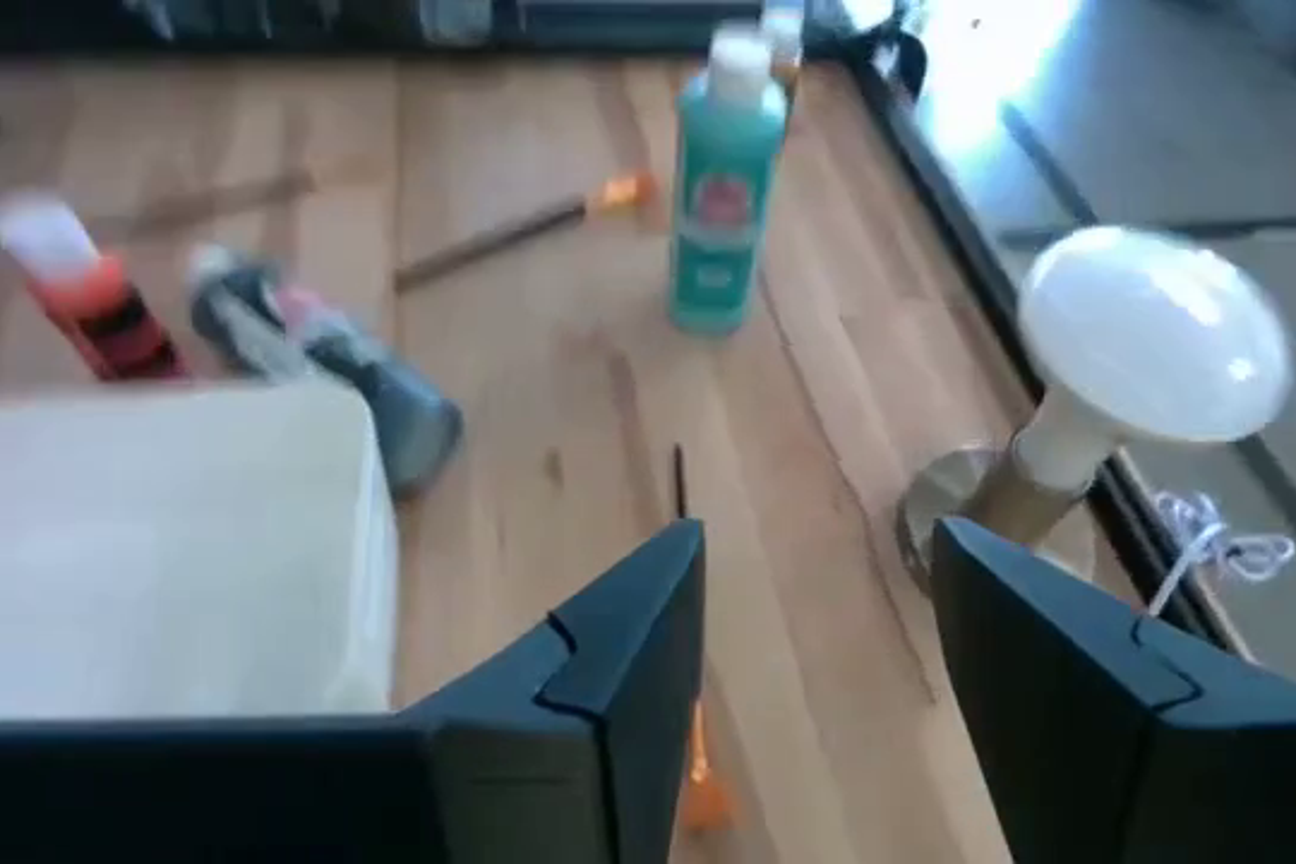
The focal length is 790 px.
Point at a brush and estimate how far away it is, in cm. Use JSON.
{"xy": [630, 190], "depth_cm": 51.9}
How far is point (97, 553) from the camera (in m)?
0.329
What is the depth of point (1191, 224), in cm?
204.9
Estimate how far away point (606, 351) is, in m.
0.439
